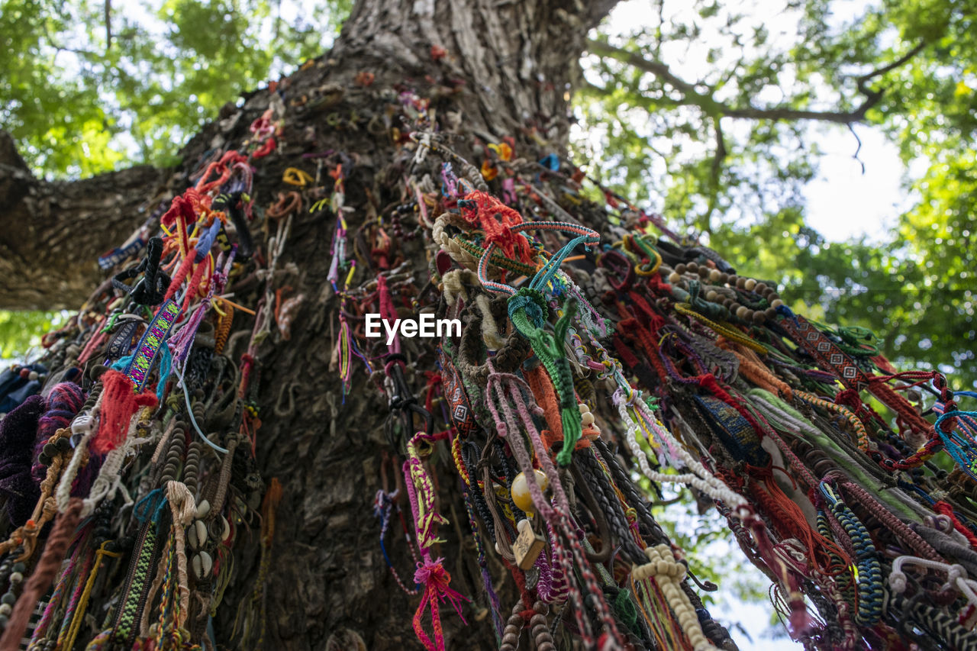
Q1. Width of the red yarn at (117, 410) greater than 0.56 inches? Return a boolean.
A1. true

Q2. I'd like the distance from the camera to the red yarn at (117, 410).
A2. about 16.6 inches

